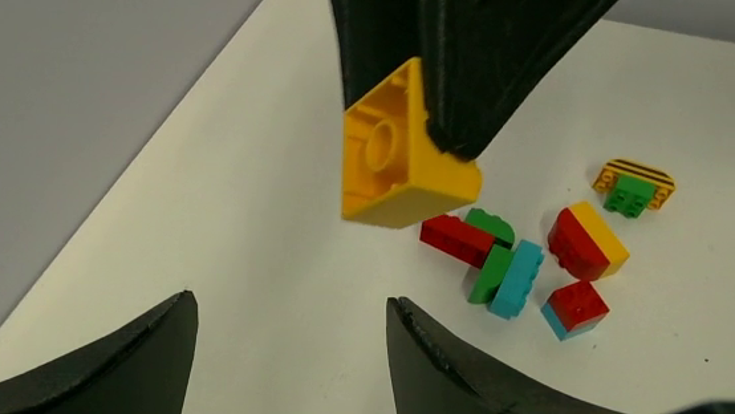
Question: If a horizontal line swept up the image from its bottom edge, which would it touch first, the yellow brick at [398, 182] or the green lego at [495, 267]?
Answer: the green lego

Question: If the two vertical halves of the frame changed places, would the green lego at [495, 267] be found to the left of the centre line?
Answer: yes

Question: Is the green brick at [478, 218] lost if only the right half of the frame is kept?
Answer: no

